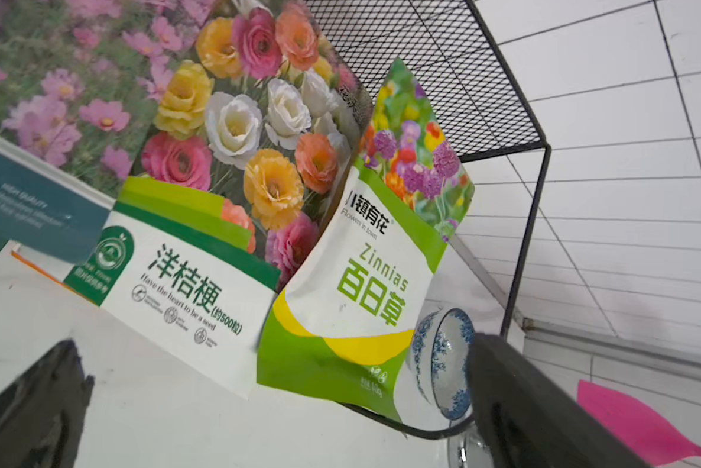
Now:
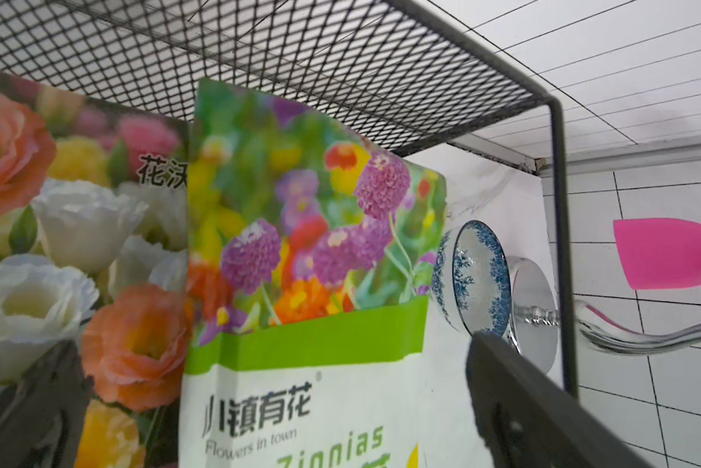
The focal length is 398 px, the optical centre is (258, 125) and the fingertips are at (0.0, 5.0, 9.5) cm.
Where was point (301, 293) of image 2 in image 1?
[396, 180]
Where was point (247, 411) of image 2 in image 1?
[365, 204]
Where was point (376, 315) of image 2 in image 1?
[421, 223]
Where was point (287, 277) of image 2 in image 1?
[393, 167]
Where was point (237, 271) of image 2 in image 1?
[379, 144]
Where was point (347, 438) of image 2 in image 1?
[393, 267]
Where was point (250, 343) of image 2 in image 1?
[374, 178]
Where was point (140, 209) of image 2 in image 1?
[335, 104]
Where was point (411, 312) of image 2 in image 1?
[437, 239]
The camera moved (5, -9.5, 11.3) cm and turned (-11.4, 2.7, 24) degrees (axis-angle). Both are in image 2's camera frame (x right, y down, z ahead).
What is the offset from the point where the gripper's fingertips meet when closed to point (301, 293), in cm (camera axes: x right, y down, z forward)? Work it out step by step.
Match in image 1: (396, 180)
Lens distortion: small
Without the rotation = (396, 180) rotated by (11.4, -2.7, -24) degrees = (371, 46)
Parallax in y = 46 - 293 = -247 px
Pixels from centre = 46 - 125 = -79 px
Depth = (focal length * move down - pixels from centre * move ahead) / parallax = (398 * (-9.5) - (-79) * 11.3) / (-247) = (-3781 - (-892.7)) / (-247) = -2888.3 / (-247) = 11.7 cm
Right of the camera ~ 1.3 cm
Down from the camera ~ 4.6 cm
From the fingertips = (right, down, depth) - fingertips = (1.3, 4.6, 11.7) - (0.0, 5.0, 9.5) = (1.3, -0.4, 2.2) cm
Would closing now pinch that exact spot? no
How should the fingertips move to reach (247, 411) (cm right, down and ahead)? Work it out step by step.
Match in image 1: (365, 204)
Lens distortion: small
Without the rotation = (365, 204) rotated by (11.4, -2.7, -24) degrees = (351, 80)
Parallax in y = 80 - 411 = -331 px
Pixels from centre = 80 - 125 = -45 px
Depth = (focal length * move down - pixels from centre * move ahead) / parallax = (398 * (-9.5) - (-45) * 11.3) / (-331) = (-3781 - (-508.5)) / (-331) = -3272.5 / (-331) = 9.9 cm
Right of the camera ~ -0.3 cm
Down from the camera ~ 6.7 cm
From the fingertips = (right, down, depth) - fingertips = (-0.3, 6.7, 9.9) - (0.0, 5.0, 9.5) = (-0.3, 1.7, 0.4) cm
Would closing now pinch that exact spot? maybe
